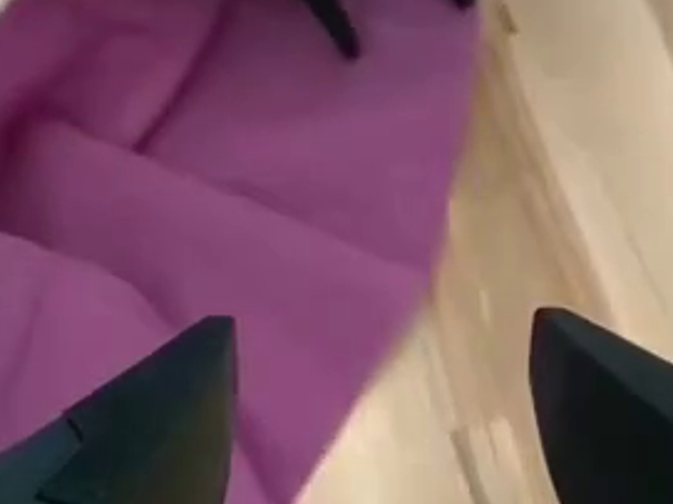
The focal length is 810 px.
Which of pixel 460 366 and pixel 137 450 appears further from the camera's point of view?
pixel 460 366

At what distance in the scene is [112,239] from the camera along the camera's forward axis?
0.273 m

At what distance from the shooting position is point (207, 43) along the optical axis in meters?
0.296

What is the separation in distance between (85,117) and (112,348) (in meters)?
0.087

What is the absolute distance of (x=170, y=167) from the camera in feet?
0.922

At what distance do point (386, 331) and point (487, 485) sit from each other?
5.4 centimetres

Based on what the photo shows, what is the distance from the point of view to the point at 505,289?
0.252m

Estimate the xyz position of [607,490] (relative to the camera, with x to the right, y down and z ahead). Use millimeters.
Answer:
(28, 25, 86)

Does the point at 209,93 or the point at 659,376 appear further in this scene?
the point at 209,93

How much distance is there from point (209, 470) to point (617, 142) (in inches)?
8.44

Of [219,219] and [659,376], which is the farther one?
[219,219]

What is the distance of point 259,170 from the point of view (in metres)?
0.278

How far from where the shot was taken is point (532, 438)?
23.6 centimetres

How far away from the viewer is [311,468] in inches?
9.52

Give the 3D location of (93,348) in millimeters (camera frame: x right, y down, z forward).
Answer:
(-78, 31, 256)

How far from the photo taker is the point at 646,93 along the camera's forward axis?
0.268 meters

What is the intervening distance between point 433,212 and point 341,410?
70mm

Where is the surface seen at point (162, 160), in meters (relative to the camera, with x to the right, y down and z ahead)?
(-0.062, -0.033, 0.283)

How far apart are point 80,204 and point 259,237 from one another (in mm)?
65

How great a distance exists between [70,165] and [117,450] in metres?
0.231

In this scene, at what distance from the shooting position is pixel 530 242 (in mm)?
256
